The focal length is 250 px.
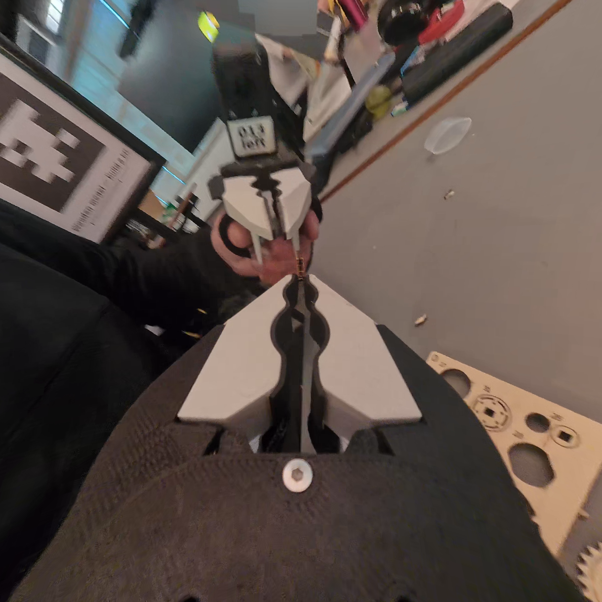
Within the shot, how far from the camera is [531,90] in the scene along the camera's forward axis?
252 millimetres

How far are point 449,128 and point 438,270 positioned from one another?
0.585ft

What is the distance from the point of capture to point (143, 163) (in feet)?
1.673

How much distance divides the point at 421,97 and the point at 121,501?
20.95 inches

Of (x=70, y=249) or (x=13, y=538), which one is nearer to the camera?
(x=13, y=538)

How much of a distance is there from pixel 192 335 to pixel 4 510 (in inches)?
11.77

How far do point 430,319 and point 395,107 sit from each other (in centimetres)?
39.7

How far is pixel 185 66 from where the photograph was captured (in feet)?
8.825

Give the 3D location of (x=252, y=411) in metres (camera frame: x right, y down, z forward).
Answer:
(-0.013, 0.029, 0.066)

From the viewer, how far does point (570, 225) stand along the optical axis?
0.173m

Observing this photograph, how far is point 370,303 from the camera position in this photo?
0.266 metres

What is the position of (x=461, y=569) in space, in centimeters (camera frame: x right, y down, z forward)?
(2.5, 4.1, 3.9)

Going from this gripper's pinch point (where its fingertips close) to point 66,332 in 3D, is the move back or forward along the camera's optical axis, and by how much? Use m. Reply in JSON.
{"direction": "forward", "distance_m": 0.078}

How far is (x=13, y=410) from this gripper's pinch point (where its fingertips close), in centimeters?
22.8

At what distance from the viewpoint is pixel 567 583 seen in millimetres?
41

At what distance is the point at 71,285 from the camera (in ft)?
0.914

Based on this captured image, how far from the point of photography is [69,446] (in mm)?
193

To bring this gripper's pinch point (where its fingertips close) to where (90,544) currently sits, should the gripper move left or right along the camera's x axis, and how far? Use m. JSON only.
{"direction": "left", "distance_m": 0.035}

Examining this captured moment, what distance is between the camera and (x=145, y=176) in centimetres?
51.5

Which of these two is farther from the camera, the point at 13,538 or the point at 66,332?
the point at 66,332

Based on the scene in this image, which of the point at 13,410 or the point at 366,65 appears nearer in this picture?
the point at 13,410

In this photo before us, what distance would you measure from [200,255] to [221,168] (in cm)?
15.4

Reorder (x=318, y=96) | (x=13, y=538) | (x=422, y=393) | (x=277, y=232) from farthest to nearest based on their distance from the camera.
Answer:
(x=318, y=96)
(x=13, y=538)
(x=277, y=232)
(x=422, y=393)

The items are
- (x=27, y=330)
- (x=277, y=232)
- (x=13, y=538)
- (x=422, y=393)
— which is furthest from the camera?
(x=27, y=330)

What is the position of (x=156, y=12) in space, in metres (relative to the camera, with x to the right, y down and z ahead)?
(-1.387, -2.769, 2.421)

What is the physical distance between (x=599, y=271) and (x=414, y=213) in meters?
0.164

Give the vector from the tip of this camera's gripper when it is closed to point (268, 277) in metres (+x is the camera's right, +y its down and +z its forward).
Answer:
(-0.033, -0.009, 0.103)
